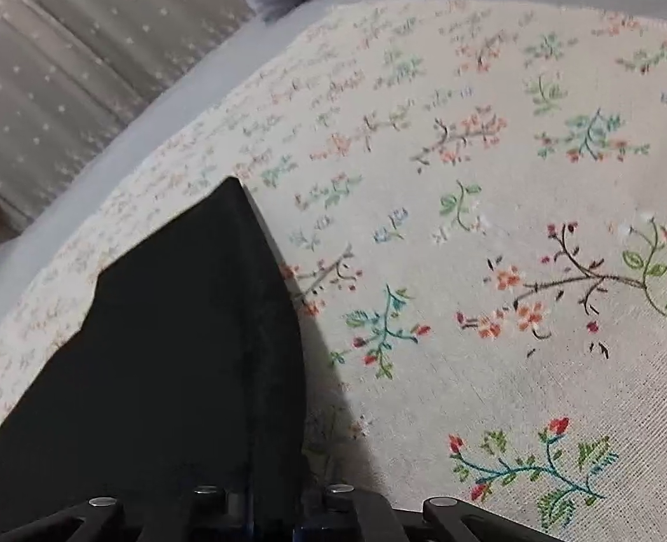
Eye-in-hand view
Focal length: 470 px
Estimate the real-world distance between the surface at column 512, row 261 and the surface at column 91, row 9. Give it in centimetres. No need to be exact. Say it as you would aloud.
two hundred thirty-six centimetres
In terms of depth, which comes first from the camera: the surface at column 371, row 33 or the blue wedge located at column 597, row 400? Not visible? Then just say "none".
none
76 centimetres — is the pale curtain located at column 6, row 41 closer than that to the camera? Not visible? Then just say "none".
no
